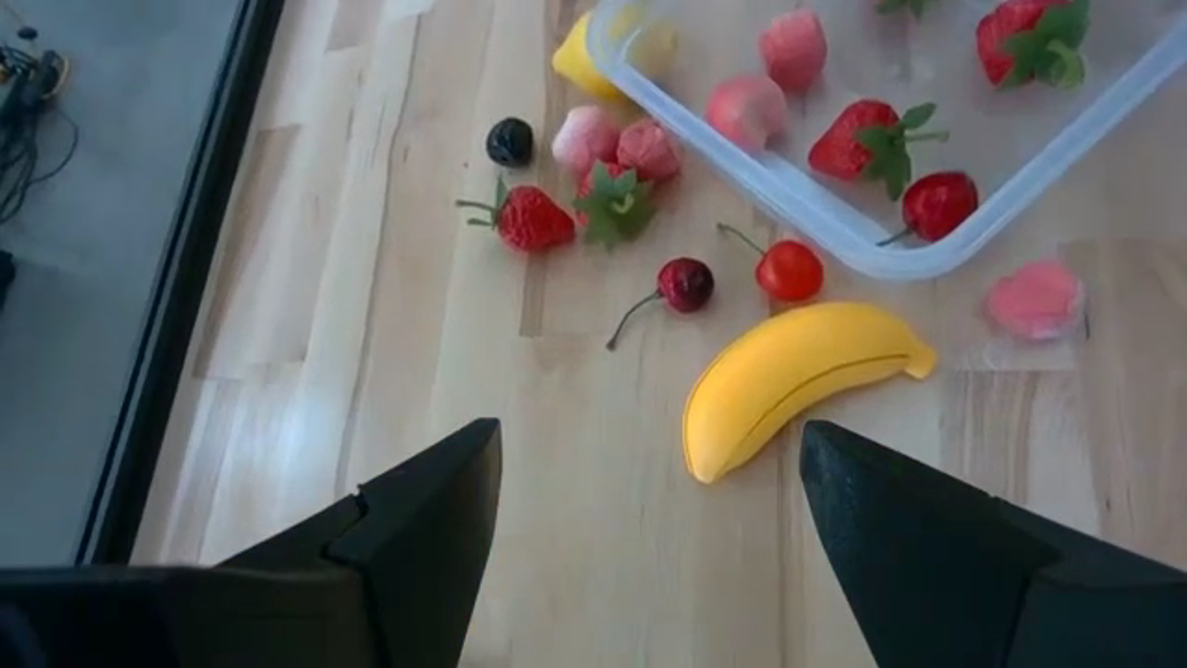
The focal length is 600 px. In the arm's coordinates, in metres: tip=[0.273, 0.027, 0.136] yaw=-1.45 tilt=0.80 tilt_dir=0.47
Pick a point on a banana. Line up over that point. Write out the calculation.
Banana: pixel (829, 346)
Where the gripper would land: (744, 517)
Offset right in the image ≈ 0.038 m
Offset up in the image ≈ 0.053 m
Image right, in the arm's axes = (cos(yaw), sin(yaw)) = (cos(-1.45), sin(-1.45)) = (0.121, -0.993)
Image up, in the arm's axes = (-sin(yaw), cos(yaw)) = (0.993, 0.121)
Move = offset right × image right + offset up × image up = 0.038 × (0.121, -0.993) + 0.053 × (0.993, 0.121) = (0.057, -0.031) m
Target = tip + move = (0.273, 0.027) + (0.057, -0.031) = (0.330, -0.004) m
Distance to move = √(0.057² + (-0.031)²) = 0.065 m
Lined up to begin with (within 0.02 m)? 0.065 ≥ 0.02, so no
